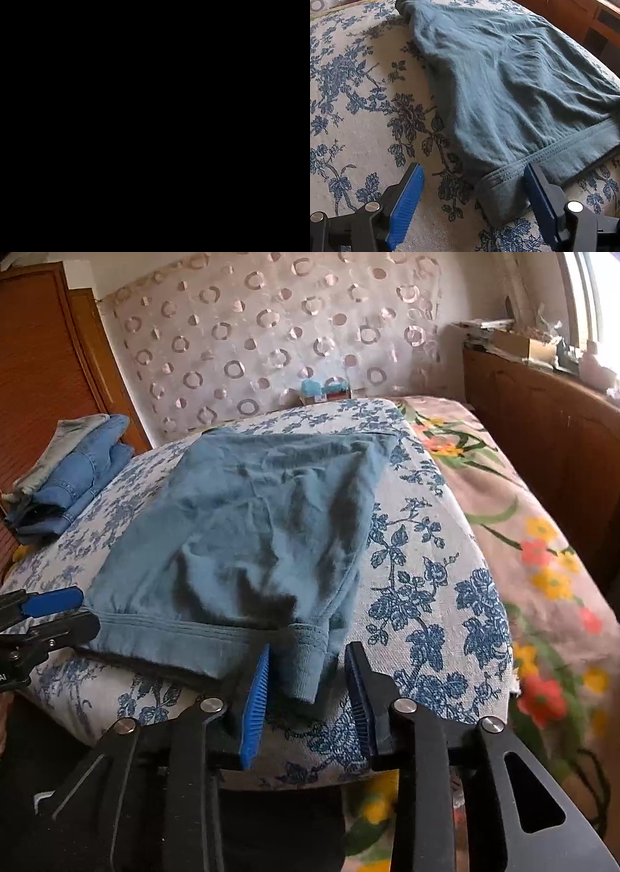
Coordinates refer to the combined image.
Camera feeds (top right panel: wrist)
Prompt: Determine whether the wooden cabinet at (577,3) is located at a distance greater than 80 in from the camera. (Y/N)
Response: N

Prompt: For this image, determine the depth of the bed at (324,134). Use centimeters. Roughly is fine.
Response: Its depth is about 14 cm.

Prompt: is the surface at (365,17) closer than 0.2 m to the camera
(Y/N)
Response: N

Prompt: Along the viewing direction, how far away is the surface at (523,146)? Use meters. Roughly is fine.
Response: Maybe 0.13 m.

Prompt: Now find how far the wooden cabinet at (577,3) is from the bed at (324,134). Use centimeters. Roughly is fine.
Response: roughly 137 cm

